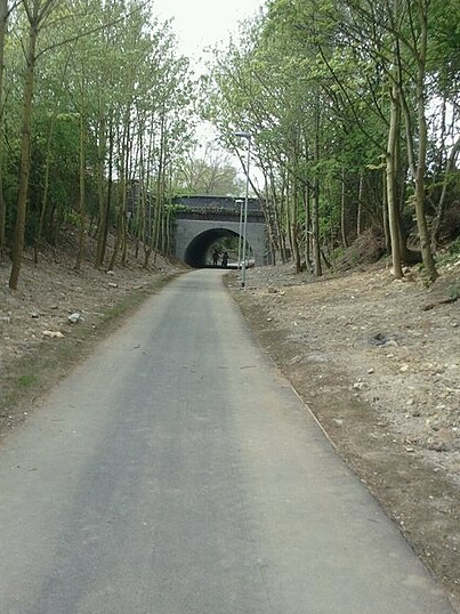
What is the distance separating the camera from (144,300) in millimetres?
20445

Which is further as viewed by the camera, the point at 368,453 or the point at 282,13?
the point at 282,13

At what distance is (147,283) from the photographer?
90.7 feet

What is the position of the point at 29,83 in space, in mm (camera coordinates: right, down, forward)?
(-4663, -5179, 14309)

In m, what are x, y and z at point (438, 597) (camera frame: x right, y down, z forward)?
(1.13, 1.57, 3.40)

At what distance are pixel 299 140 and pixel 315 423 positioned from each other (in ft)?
72.8

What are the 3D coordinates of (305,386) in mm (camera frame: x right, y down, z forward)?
(1022, 1076, 8455)

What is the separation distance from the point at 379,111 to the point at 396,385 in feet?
40.3

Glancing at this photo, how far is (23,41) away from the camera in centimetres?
1827

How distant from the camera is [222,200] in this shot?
6281 cm

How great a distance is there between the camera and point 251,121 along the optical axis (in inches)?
1162

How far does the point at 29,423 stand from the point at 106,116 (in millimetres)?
20989

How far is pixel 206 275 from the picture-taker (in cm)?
4252

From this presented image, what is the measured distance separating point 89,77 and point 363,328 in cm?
1559

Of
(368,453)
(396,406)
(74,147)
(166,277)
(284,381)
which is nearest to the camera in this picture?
(368,453)

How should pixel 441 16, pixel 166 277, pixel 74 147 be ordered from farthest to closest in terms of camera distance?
pixel 166 277 > pixel 74 147 > pixel 441 16

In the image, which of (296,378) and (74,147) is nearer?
(296,378)

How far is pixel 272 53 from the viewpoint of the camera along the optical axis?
2240cm

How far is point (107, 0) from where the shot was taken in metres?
19.7

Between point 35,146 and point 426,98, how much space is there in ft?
46.6

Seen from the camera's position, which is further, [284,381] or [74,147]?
[74,147]

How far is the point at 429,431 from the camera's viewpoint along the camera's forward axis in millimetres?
6046

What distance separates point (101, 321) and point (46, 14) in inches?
293
